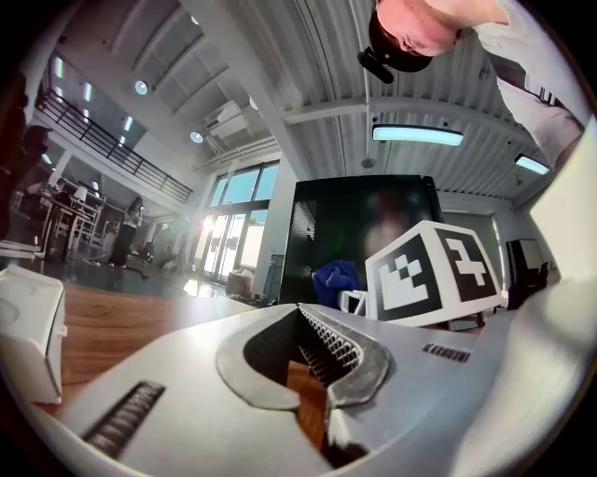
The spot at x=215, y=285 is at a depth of 385 cm.
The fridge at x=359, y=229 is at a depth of 30 cm.
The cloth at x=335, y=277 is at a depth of 23 cm.
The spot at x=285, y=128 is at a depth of 155 cm.
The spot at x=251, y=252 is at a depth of 389 cm.
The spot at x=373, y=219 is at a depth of 30 cm.
